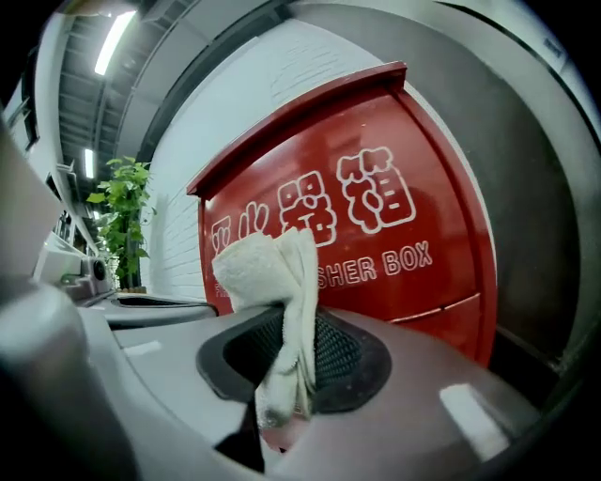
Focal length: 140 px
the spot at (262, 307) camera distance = 3.8 in.
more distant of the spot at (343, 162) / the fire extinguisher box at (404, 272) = The spot at (343, 162).
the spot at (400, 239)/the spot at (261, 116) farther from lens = The spot at (261, 116).
